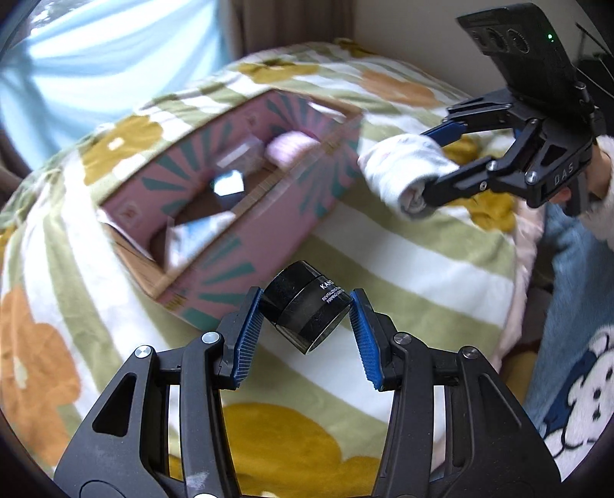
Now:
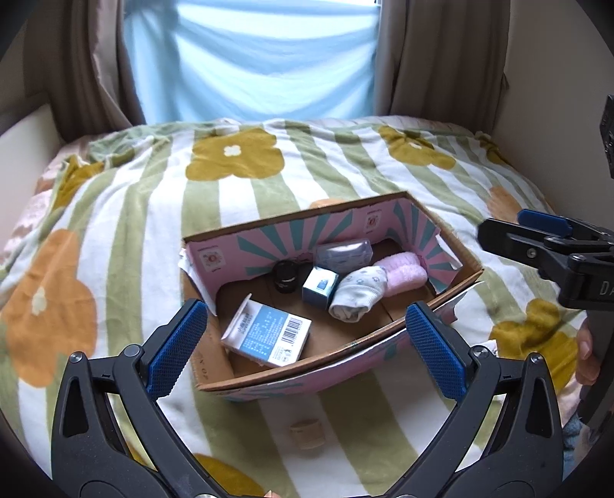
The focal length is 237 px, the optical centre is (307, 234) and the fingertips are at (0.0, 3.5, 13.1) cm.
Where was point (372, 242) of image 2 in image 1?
[260, 139]
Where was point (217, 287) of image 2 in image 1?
[146, 240]
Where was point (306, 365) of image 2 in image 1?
[233, 221]
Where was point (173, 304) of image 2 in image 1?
[118, 282]
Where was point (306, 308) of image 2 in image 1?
[227, 209]
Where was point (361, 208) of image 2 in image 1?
[236, 113]
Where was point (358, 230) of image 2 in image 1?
[243, 131]
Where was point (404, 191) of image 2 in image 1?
[270, 89]
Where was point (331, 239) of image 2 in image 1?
[222, 147]
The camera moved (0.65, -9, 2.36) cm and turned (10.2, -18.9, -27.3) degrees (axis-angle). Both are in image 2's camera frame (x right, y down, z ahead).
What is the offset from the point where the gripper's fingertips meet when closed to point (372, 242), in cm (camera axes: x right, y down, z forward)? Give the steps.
Match in image 1: (260, 139)
Lens distortion: too large to triangulate
Depth by eye ≈ 36.5 cm
Right of the camera ≈ 10.3 cm
Down from the camera ≈ 1.3 cm
From the fingertips = (right, down, depth) − fingertips = (10.3, 1.3, 36.5) − (0.0, 3.5, 13.1) = (10.3, -2.2, 23.4) cm
Between the fingers? no
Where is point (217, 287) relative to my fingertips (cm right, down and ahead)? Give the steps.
Match in image 1: (146, 240)
Lens distortion: too large to triangulate
Depth by eye ≈ 29.5 cm
Right of the camera ≈ -12.0 cm
Down from the camera ≈ 7.1 cm
From the fingertips = (right, down, depth) − fingertips = (-12.0, 7.1, 29.5) − (0.0, 3.5, 13.1) = (-12.0, 3.6, 16.4) cm
Between the fingers? no
